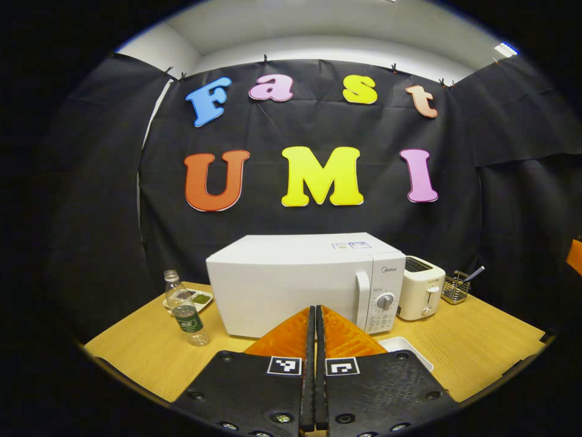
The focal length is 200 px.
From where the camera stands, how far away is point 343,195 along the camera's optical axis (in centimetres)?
78.9

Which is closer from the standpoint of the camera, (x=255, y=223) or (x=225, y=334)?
(x=225, y=334)

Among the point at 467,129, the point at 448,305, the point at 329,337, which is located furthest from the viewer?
the point at 467,129

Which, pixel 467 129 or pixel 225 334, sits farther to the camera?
pixel 467 129

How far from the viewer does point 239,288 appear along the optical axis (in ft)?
1.167

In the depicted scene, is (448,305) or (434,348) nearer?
(434,348)

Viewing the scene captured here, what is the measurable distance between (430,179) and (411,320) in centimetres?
72.9

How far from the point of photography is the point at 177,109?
782 mm

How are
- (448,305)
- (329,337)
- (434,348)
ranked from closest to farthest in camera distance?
(329,337)
(434,348)
(448,305)

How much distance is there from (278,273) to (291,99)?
36.24 inches

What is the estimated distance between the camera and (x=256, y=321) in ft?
1.207

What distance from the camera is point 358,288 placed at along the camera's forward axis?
1.102 ft

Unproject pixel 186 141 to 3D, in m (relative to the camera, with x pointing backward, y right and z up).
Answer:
(-0.795, -0.537, 0.429)

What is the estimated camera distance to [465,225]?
0.698 meters

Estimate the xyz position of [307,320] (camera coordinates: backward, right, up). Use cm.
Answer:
(-11.8, 0.9, -8.1)

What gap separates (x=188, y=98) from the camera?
0.786 m

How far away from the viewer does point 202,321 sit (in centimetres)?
45.6

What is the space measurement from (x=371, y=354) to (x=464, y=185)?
109.8 cm

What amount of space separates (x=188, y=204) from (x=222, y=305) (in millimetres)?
598

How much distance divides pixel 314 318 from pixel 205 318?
0.524 meters

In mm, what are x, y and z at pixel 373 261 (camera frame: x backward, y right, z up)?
(-328, 152, -92)

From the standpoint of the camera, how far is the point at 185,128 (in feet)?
2.606

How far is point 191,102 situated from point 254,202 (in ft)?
2.570
